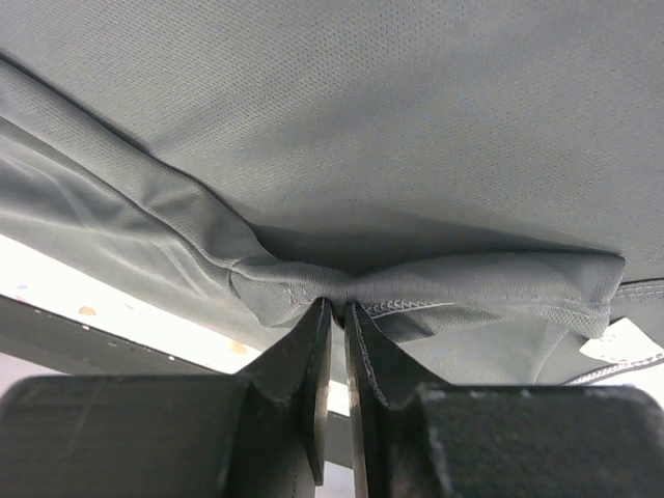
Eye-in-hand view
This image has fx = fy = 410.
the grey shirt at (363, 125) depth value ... 138 mm
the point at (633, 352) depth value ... 198 mm
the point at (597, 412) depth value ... 32 mm
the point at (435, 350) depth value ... 223 mm
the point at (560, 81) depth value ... 115 mm
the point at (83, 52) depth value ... 138 mm
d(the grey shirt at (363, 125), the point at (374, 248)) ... 60 mm
